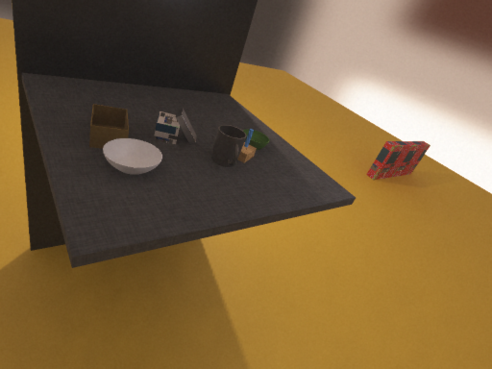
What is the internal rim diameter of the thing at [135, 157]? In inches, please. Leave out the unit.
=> 5.0
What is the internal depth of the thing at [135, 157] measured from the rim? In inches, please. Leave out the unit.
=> 1.3
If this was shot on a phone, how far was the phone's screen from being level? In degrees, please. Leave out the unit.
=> 59
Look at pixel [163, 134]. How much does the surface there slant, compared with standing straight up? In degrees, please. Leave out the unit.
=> 0
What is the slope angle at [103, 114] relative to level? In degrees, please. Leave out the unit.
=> 90
